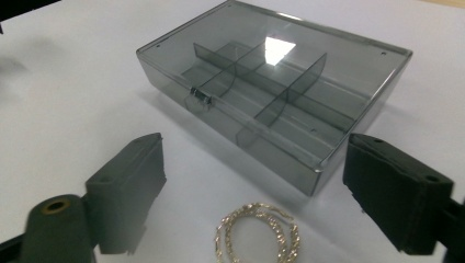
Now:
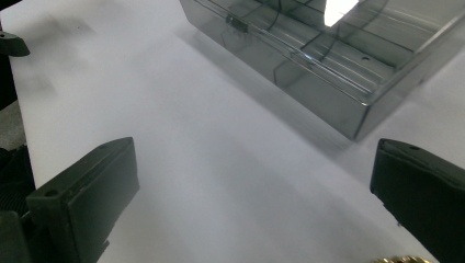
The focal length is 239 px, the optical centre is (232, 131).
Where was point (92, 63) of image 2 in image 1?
[24, 95]
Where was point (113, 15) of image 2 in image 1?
[48, 55]
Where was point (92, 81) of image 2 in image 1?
[23, 111]
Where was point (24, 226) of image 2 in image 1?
on the gripper
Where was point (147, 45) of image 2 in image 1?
[79, 80]
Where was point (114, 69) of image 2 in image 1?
[46, 100]
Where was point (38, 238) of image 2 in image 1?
on the gripper
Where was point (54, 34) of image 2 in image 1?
out of view
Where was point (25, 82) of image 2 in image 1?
out of view
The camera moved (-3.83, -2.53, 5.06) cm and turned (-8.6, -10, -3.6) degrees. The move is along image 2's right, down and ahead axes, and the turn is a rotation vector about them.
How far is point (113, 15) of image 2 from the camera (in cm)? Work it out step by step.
Match in image 1: (48, 55)
Lens distortion: small
Without the rotation = (48, 55) rotated by (8.6, 10, 3.6) degrees = (104, 14)
Parallax in x = 104 - 113 = -9 px, too small to triangulate
Estimated depth ~ 28.6 cm
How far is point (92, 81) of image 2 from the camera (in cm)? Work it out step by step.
Match in image 1: (23, 111)
Lens distortion: small
Without the rotation = (23, 111) rotated by (8.6, 10, 3.6) degrees = (86, 68)
Parallax in y = 68 - 81 = -13 px
Pixels from centre = 68 - 131 = -63 px
Depth = (focal length * move down - pixels from centre * move ahead) / parallax = (239 * (-2.53) - (-63) * 5.06) / (-13) = (-604.67 - (-318.78)) / (-13) = -285.89 / (-13) = 22.0 cm
